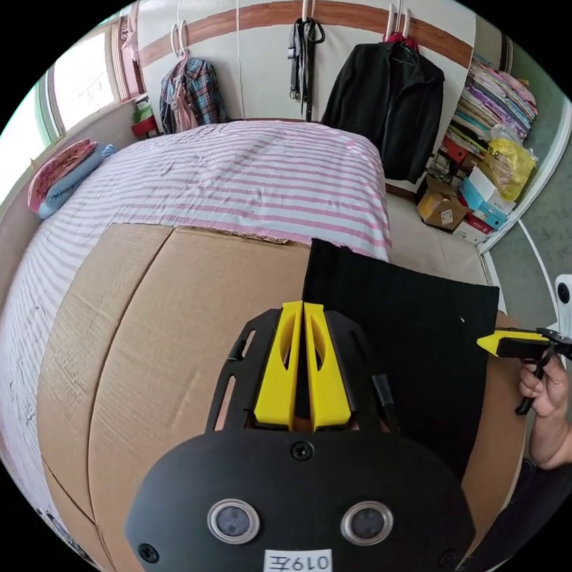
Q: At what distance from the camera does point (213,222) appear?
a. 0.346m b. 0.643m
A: a
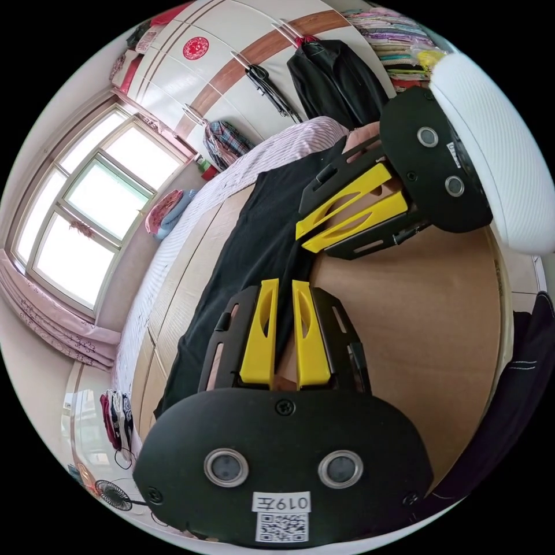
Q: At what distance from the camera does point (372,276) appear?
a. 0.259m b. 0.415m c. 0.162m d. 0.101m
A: c
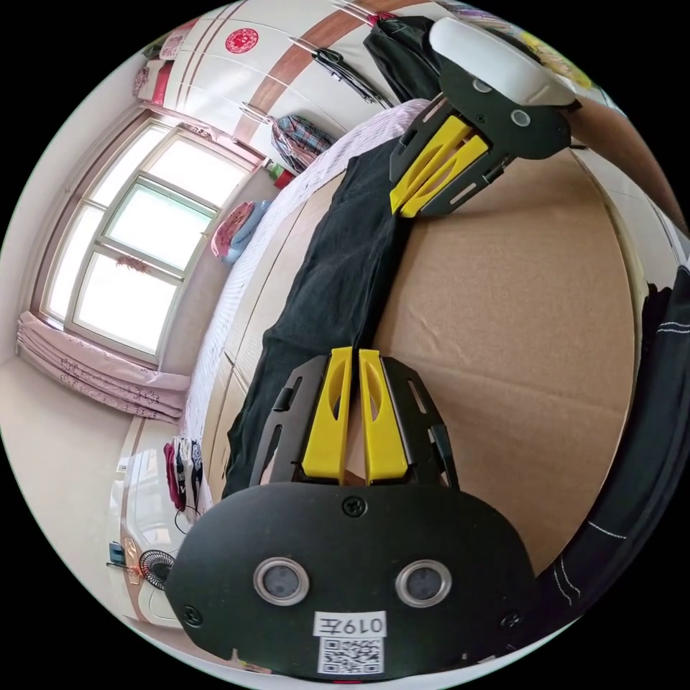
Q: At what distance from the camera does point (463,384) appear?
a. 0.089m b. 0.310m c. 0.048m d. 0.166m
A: d
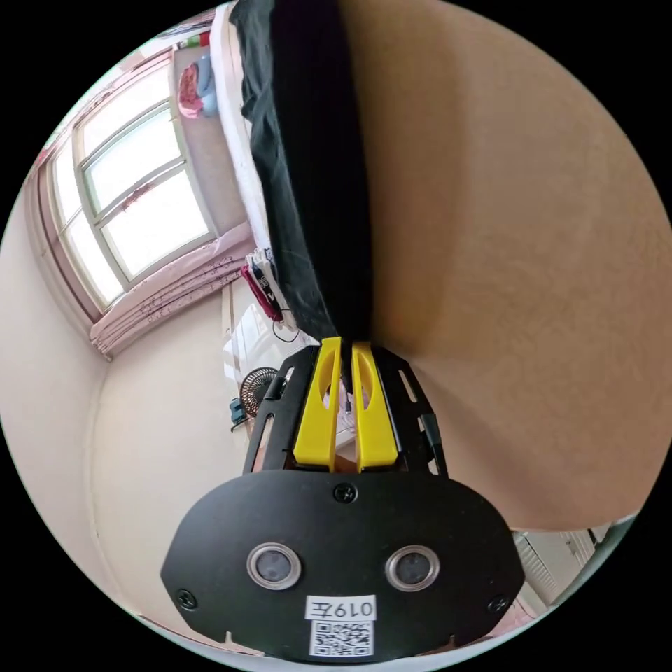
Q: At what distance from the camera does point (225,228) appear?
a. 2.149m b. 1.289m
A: a
